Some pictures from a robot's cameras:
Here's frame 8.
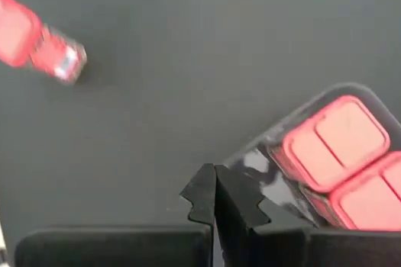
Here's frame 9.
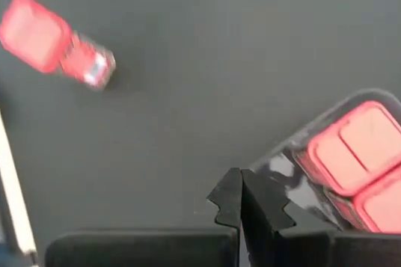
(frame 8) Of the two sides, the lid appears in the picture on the right.
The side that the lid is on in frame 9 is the right.
